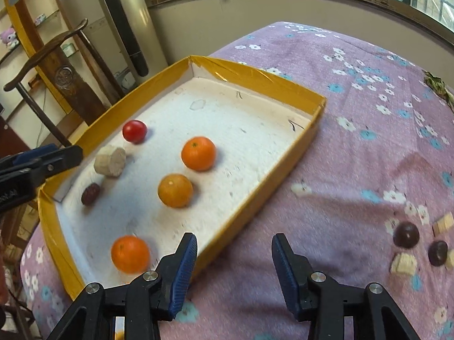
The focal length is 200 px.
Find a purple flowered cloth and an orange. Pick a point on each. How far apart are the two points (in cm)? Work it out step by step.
Purple flowered cloth: pixel (389, 157), depth ≈ 18.1 cm
Orange: pixel (197, 155), depth ≈ 18.8 cm
Gap in the image plane ≈ 21.6 cm
Depth gap = 18.8 − 18.1 = 0.7 cm
Straight-line distance = √(gap in the image plane² + depth gap²) = √(21.6² + 0.7²) = 21.6 cm
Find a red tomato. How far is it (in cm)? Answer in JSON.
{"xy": [134, 130], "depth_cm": 22.4}
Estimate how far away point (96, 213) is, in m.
0.196
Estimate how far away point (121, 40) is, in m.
1.175
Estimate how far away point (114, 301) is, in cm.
6.3
